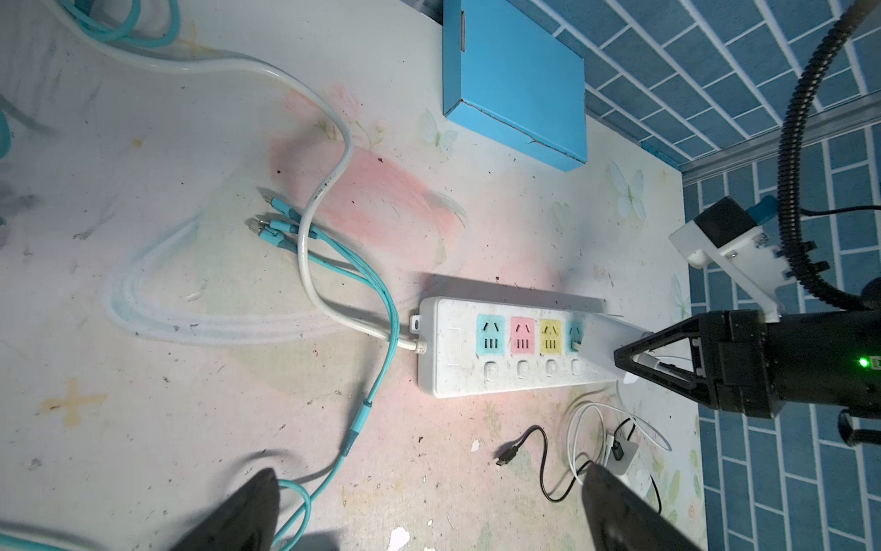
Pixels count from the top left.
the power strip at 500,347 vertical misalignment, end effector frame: down 0.079 metres
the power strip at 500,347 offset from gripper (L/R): right 0.064 metres
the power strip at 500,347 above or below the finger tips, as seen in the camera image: above
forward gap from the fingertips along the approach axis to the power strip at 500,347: 0.169 metres
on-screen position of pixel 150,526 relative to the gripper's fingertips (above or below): below
